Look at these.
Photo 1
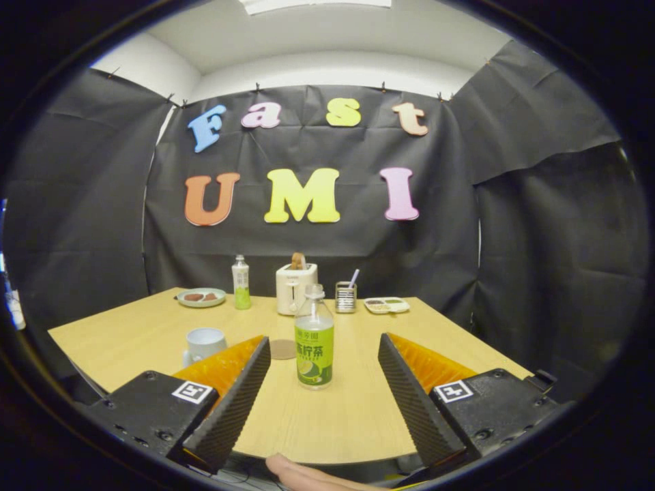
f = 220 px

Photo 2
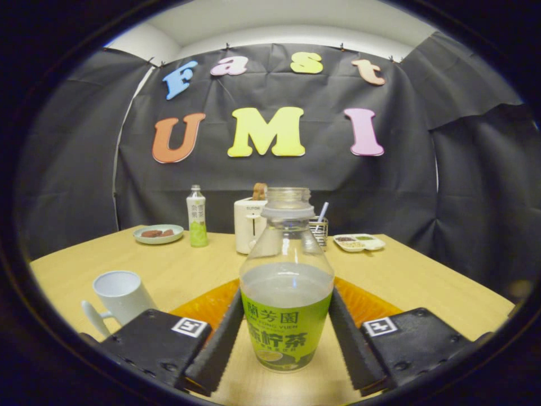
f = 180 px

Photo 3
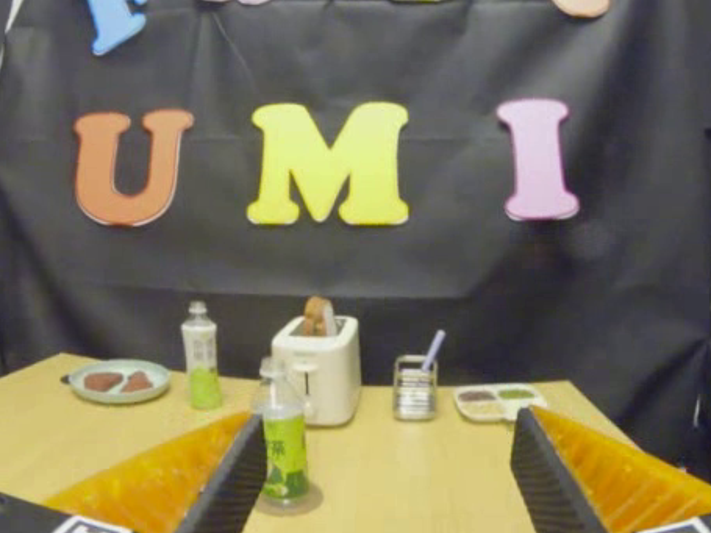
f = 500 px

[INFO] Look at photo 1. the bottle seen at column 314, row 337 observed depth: 29.3 cm
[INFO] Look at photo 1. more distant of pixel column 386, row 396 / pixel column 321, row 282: Pixel column 321, row 282
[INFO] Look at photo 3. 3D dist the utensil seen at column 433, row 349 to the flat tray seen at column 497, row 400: 15.9 cm
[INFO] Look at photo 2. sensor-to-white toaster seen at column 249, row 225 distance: 46.7 cm
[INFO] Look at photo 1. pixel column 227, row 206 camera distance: 98.2 cm
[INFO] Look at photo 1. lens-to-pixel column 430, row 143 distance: 97.5 cm
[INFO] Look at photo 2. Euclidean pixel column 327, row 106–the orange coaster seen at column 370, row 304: 93.0 cm
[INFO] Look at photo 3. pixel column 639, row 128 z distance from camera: 98.6 cm
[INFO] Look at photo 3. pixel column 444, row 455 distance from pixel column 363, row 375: 40.8 cm
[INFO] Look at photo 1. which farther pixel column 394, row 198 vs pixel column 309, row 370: Pixel column 394, row 198
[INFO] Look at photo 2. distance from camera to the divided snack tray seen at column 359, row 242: 50.9 cm
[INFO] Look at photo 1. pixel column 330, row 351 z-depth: 30.4 cm
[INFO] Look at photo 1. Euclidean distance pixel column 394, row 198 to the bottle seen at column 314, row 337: 87.4 cm
